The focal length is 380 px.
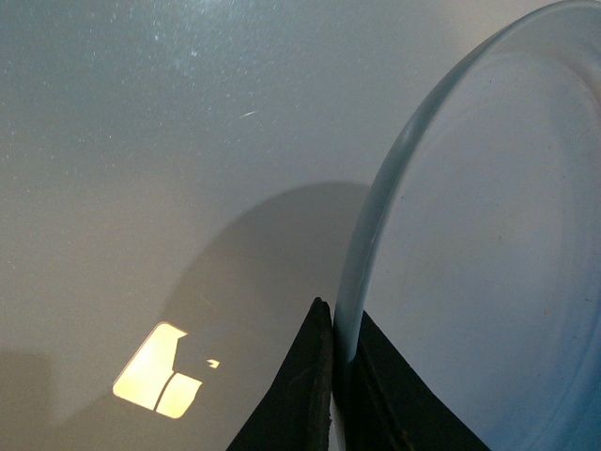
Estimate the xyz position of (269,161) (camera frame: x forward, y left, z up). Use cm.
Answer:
(19.1, 1.6, 3.5)

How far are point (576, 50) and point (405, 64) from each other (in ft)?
0.339

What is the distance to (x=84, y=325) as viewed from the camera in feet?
0.530

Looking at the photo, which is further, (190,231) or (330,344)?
(190,231)

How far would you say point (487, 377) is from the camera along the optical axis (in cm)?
16.0

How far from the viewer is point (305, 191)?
0.661 ft

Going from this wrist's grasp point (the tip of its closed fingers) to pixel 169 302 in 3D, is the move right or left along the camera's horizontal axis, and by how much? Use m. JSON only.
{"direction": "left", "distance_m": 0.071}

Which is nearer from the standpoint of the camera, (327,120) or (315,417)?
(315,417)

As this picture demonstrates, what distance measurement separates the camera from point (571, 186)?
17.0 cm

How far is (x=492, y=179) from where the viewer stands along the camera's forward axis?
141mm

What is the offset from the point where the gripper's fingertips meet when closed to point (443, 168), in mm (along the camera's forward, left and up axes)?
(22, -39, 42)

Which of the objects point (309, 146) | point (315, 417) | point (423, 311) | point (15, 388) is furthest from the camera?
point (309, 146)

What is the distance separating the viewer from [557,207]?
169 mm

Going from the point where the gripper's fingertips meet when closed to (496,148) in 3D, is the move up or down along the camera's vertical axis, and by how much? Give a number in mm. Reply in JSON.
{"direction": "up", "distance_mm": 51}

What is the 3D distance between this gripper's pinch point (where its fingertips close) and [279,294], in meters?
0.106

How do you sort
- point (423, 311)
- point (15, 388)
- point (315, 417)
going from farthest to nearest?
point (15, 388)
point (423, 311)
point (315, 417)

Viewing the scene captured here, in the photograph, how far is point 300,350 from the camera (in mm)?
77

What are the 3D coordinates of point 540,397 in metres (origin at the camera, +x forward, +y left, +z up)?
(0.182, -0.118, -0.082)

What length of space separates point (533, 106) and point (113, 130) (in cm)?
17.0

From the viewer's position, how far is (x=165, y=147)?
17.0 centimetres

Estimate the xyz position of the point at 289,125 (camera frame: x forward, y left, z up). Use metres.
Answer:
(0.193, 0.005, 0.054)

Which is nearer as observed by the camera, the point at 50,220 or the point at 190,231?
the point at 50,220

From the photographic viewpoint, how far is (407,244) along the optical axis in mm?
122

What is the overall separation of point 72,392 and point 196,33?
170 millimetres

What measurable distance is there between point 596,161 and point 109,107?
219mm

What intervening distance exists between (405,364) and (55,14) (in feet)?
0.583

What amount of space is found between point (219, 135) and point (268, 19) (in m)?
0.064
